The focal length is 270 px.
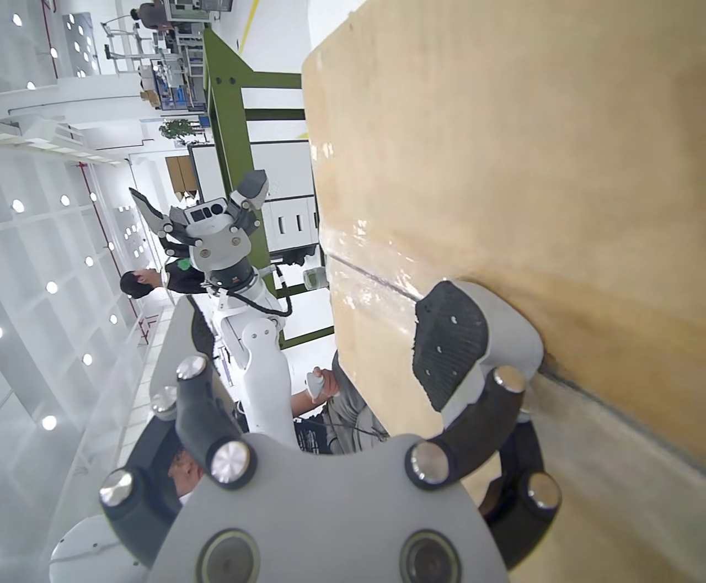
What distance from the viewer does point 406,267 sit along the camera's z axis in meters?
0.117

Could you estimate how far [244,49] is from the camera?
2.870 meters

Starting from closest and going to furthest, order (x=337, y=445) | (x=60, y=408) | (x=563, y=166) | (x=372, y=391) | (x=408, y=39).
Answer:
(x=563, y=166)
(x=408, y=39)
(x=372, y=391)
(x=337, y=445)
(x=60, y=408)

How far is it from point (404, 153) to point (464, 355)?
0.244 ft

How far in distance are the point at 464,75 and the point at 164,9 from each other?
4.946 m

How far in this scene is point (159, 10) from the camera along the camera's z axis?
2.950 meters

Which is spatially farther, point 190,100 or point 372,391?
point 190,100

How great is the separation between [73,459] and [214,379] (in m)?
6.118

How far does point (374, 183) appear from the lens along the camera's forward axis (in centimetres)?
11.8

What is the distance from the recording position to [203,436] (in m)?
0.062

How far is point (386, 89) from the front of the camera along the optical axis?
0.305 ft

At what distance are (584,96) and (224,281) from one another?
350 mm

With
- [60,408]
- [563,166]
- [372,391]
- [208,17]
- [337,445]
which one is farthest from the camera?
[60,408]

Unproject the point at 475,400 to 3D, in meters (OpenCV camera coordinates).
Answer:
(0.036, 0.032, 0.069)

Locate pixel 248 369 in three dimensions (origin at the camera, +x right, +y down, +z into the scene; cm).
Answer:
(-14.0, 13.0, 38.8)

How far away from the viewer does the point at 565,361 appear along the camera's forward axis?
66mm

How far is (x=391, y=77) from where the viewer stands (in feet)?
0.291

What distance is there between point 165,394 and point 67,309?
6433mm

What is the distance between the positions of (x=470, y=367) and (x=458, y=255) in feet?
0.121

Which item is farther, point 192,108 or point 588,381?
point 192,108

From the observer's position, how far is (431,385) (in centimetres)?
9.3

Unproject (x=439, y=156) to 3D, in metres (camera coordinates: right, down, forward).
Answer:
(0.031, -0.040, 0.082)
